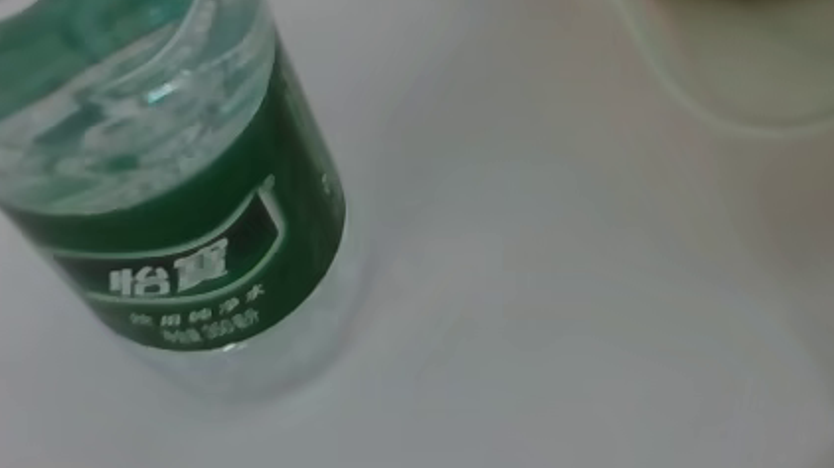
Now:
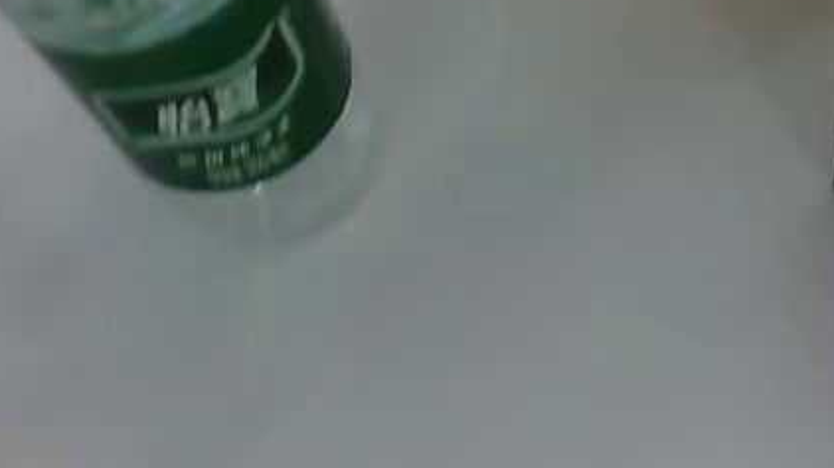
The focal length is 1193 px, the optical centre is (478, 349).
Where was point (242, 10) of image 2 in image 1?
[216, 184]
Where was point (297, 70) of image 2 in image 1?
[276, 237]
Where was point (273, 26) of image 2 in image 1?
[252, 198]
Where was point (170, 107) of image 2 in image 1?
[124, 273]
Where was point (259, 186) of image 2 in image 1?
[228, 345]
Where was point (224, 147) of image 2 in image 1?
[182, 311]
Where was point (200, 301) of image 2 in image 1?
[147, 441]
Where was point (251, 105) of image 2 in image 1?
[218, 274]
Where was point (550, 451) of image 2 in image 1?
out of view
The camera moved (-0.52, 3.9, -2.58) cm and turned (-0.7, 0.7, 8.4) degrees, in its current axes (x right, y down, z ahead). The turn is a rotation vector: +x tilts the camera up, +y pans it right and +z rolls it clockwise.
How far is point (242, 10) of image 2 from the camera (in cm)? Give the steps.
Match in image 1: (216, 184)
Lens distortion: small
With the camera's turn undone = (216, 184) rotated by (0.7, -0.7, -8.4) degrees = (178, 210)
Disparity in y = 210 - 10 = 200 px
Pixels from centre = 210 - 349 = -139 px
Depth = (focal length × move down - pixels from centre × move ahead) / disparity = (1193 × 3.9 - (-139) × (-2.58)) / 200 = (4652.7 - 358.62) / 200 = 4294.08 / 200 = 21.5 cm
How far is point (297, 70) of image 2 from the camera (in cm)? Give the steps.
Match in image 1: (276, 237)
Lens distortion: small
With the camera's turn undone = (276, 237) rotated by (0.7, -0.7, -8.4) degrees = (245, 254)
Disparity in y = 254 - 70 = 184 px
Pixels from centre = 254 - 349 = -95 px
Depth = (focal length × move down - pixels from centre × move ahead) / disparity = (1193 × 3.9 - (-95) × (-2.58)) / 184 = (4652.7 - 245.1) / 184 = 4407.6 / 184 = 24.0 cm
